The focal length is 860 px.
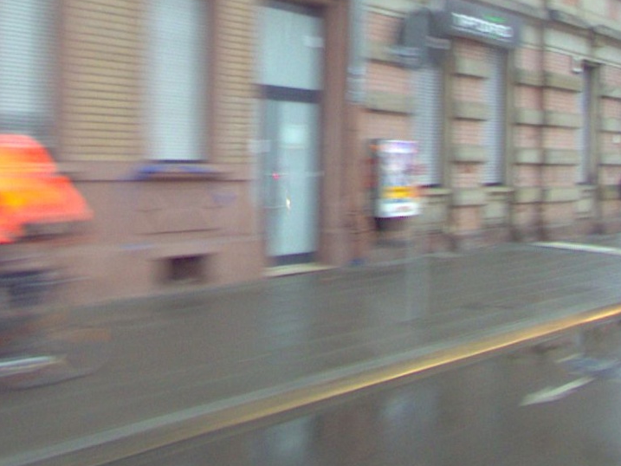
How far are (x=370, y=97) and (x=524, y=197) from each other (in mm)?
5268

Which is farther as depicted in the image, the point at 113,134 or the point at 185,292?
the point at 185,292

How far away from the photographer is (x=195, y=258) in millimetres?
9797

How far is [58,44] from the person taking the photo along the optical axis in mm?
7792

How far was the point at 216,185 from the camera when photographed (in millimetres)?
9709

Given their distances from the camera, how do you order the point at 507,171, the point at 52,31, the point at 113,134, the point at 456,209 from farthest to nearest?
the point at 507,171 → the point at 456,209 → the point at 113,134 → the point at 52,31

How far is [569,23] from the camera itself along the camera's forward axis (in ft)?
56.9

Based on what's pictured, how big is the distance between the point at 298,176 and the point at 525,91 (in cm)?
643

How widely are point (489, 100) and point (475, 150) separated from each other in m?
0.93

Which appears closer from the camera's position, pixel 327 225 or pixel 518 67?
pixel 327 225

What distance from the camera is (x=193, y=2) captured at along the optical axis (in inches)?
373

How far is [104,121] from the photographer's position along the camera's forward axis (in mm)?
8246

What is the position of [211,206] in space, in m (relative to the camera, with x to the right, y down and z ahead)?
(-1.09, -0.28, 9.64)

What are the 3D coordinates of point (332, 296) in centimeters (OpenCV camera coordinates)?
(20, 63, 936)

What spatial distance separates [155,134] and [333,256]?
3.56 metres

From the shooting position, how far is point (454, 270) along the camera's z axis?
11.9 meters

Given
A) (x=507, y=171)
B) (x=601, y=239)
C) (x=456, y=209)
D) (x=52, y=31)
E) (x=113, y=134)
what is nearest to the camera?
(x=52, y=31)

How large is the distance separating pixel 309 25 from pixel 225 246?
3402 mm

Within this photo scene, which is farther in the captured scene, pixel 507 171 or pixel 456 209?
pixel 507 171

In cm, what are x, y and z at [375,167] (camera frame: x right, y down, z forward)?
(84, -86, 1218)

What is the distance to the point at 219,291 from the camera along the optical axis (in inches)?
367

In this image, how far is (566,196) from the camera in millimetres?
17482

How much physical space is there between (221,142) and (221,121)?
226 mm
